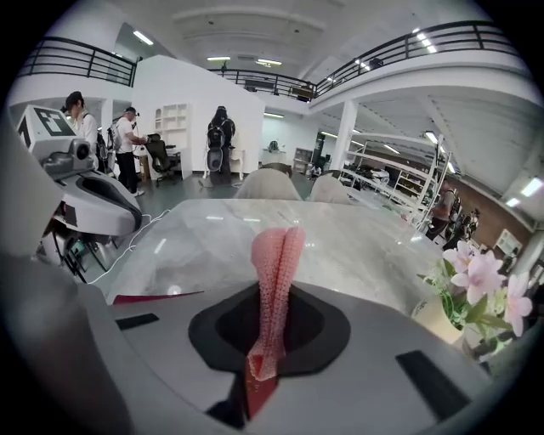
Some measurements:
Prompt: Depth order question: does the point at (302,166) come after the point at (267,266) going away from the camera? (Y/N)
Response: Y

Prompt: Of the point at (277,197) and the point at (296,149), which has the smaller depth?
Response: the point at (277,197)

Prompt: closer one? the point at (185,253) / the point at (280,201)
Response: the point at (185,253)

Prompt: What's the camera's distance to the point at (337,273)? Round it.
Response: 24 centimeters

